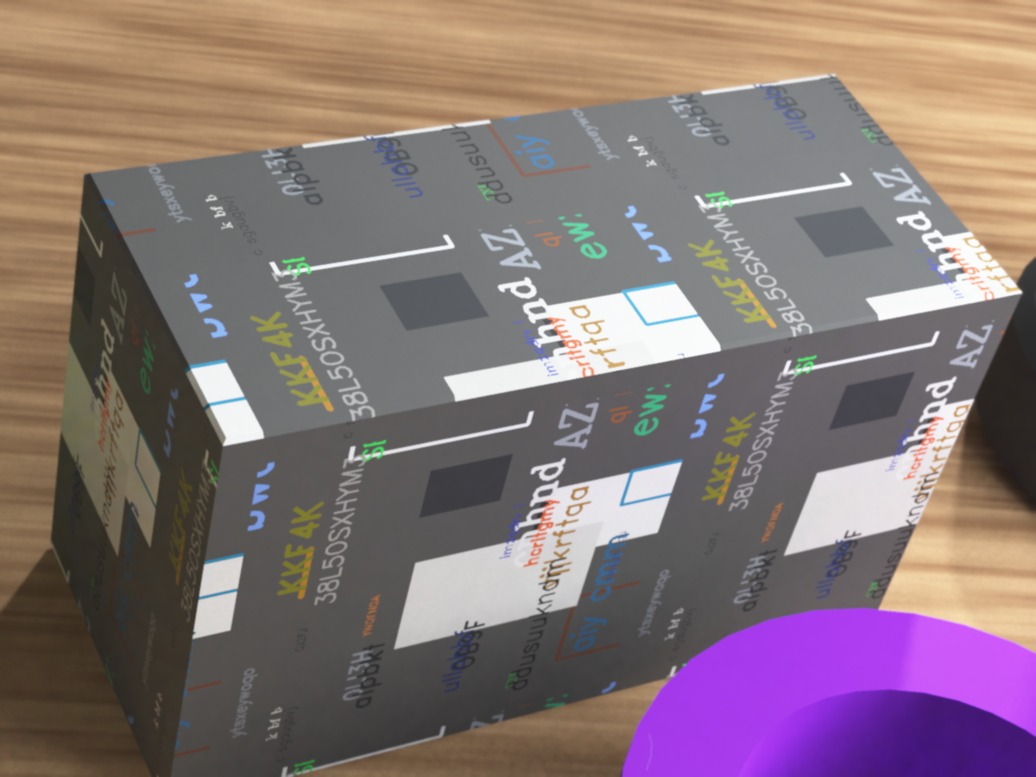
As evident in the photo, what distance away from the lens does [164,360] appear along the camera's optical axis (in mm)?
392

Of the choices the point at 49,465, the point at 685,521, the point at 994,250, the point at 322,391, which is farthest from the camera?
the point at 994,250

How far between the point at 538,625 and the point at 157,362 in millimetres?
98

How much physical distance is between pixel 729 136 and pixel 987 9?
0.275 meters

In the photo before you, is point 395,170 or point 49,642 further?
point 49,642

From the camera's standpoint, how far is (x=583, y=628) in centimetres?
45.8

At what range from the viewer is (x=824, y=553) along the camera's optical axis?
0.479 meters

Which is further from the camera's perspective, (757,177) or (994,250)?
(994,250)

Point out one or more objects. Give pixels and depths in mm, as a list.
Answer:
- box (498,412): 398 mm

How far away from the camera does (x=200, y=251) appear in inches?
15.92

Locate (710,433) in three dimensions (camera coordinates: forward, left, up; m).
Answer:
(0.430, -0.035, -0.008)

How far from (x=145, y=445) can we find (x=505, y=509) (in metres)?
0.065

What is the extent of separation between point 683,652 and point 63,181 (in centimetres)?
19.6

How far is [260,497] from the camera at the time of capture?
15.19 inches

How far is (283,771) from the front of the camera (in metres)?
0.446

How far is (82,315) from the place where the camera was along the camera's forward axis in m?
0.431

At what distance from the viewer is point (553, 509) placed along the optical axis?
16.74 inches

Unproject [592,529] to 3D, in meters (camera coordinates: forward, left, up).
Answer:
(0.435, -0.014, -0.026)
